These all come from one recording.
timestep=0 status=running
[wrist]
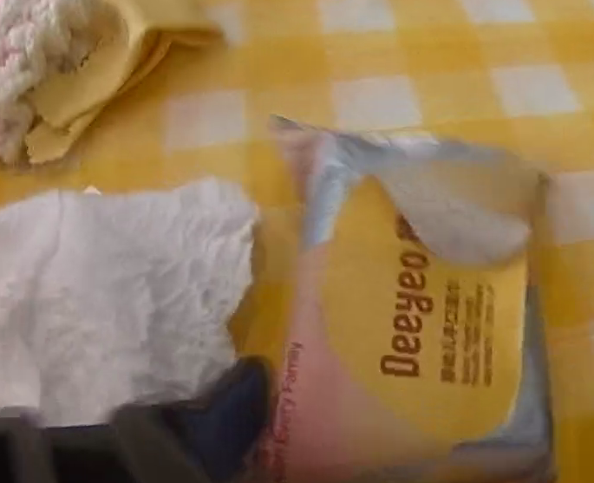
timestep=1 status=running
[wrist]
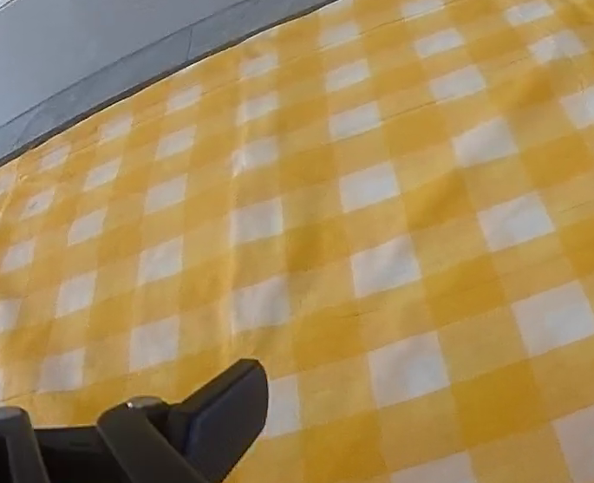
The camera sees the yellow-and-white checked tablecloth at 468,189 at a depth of 28.3 cm.
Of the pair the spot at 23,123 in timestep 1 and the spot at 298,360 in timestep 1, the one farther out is the spot at 23,123 in timestep 1.
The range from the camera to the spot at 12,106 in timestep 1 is 164.1 cm.
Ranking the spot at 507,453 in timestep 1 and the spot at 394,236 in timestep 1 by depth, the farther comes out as the spot at 394,236 in timestep 1.
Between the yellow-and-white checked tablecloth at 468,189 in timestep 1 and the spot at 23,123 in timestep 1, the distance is 159.2 cm.
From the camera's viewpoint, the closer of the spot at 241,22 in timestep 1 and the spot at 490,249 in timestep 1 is the spot at 490,249 in timestep 1.
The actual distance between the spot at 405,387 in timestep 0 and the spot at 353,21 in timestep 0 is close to 16.6 cm.
